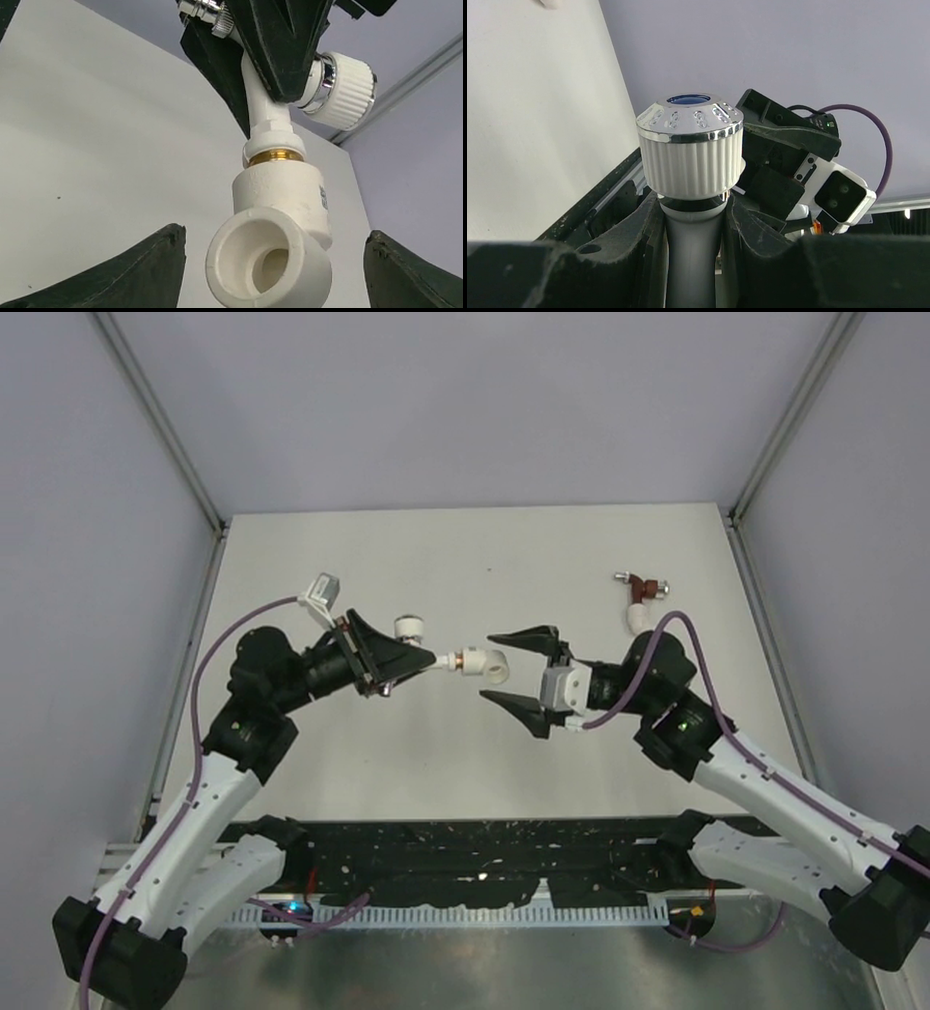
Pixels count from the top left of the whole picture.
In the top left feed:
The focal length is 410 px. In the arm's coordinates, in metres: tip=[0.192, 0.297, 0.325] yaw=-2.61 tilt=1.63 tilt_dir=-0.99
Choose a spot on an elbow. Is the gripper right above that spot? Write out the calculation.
Elbow: at (270, 251)
Where the gripper would land: (272, 237)
Error right in the picture: about -0.002 m
Error up in the picture: about -0.008 m
Picture right, in the arm's axes = (cos(yaw), sin(yaw)) = (cos(-2.61), sin(-2.61)) = (-0.862, -0.507)
Picture up, in the arm's axes = (-sin(yaw), cos(yaw)) = (0.507, -0.862)
Move = error right * picture right + error up * picture up = -0.002 * (-0.862, -0.507) + (-0.008) * (0.507, -0.862) = (-0.002, 0.008) m
Target = tip + move = (0.192, 0.297) + (-0.002, 0.008) = (0.190, 0.305) m
Length of the move = sqrt((-0.002)^2 + 0.008^2) = 0.008 m
Lined up (within 0.02 m)? 0.008 < 0.02, so yes
